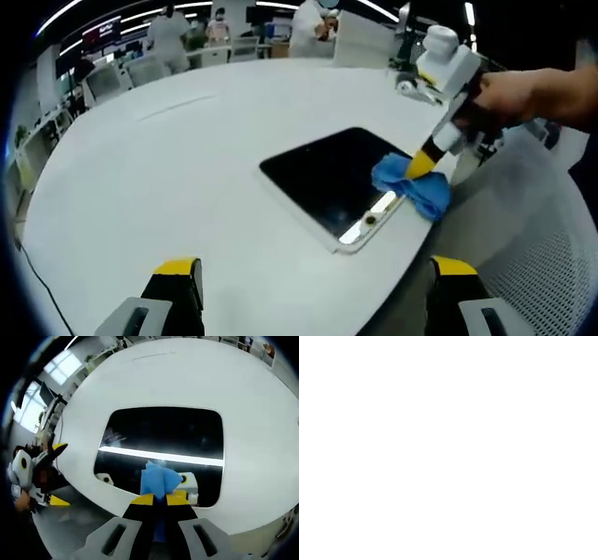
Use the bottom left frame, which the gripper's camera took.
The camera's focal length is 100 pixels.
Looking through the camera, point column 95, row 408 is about 0.259 m away.
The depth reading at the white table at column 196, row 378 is 0.190 m.
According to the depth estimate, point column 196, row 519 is 0.059 m from the camera.
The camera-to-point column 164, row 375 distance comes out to 0.220 m.
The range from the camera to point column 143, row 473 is 0.116 m.
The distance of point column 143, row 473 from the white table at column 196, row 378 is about 0.259 m.
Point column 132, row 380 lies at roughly 0.250 m from the camera.
